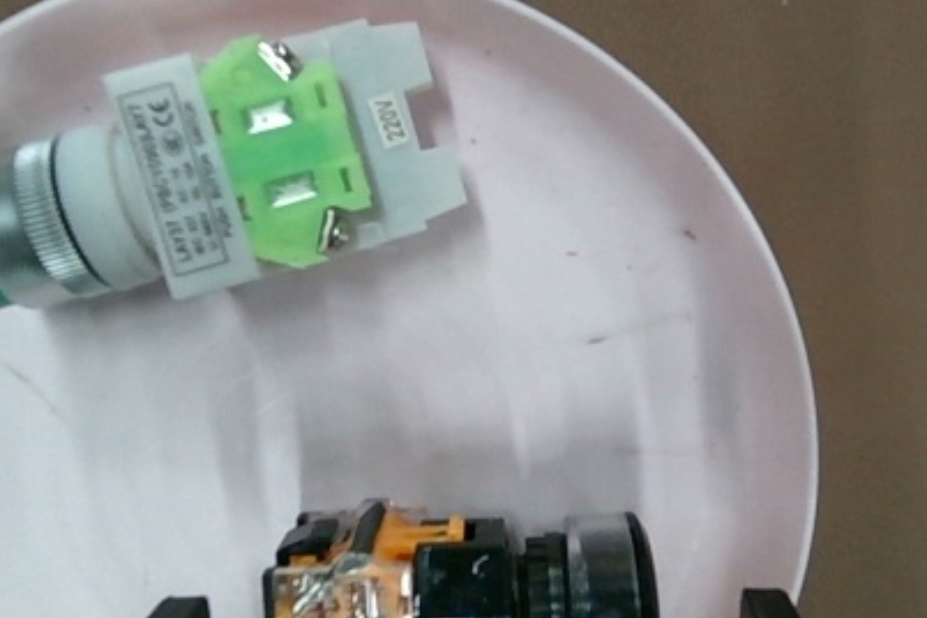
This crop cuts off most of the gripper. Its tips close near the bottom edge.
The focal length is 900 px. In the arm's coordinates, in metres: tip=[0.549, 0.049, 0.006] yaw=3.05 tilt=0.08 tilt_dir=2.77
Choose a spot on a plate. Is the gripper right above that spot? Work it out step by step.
Plate: at (14, 473)
Spot straight below the gripper: (481, 613)
Error right in the picture ~ -0.087 m
Error up in the picture ~ 0.025 m
Picture right, in the arm's axes = (cos(yaw), sin(yaw)) = (cos(3.05), sin(3.05)) = (-0.996, 0.091)
Picture up, in the arm's axes = (-sin(yaw), cos(yaw)) = (-0.091, -0.996)
Move = error right * picture right + error up * picture up = -0.087 * (-0.996, 0.091) + 0.025 * (-0.091, -0.996) = (0.084, -0.033) m
New position = tip + move = (0.549, 0.049) + (0.084, -0.033) = (0.633, 0.016) m
Length of the move = sqrt(0.084**2 + (-0.033)**2) = 0.090 m
Lined up (within 0.02 m)? 0.090 >= 0.02, so no
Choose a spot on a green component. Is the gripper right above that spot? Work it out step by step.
Green component: at (287, 144)
Spot straight below the gripper: (481, 613)
Error right in the picture ~ -0.028 m
Error up in the picture ~ 0.085 m
Picture right, in the arm's axes = (cos(yaw), sin(yaw)) = (cos(3.05), sin(3.05)) = (-0.996, 0.091)
Picture up, in the arm's axes = (-sin(yaw), cos(yaw)) = (-0.091, -0.996)
Move = error right * picture right + error up * picture up = -0.028 * (-0.996, 0.091) + 0.085 * (-0.091, -0.996) = (0.020, -0.087) m
New position = tip + move = (0.549, 0.049) + (0.020, -0.087) = (0.569, -0.038) m
Length of the move = sqrt(0.020**2 + (-0.087)**2) = 0.089 m
Lined up (within 0.02 m)? 0.089 >= 0.02, so no
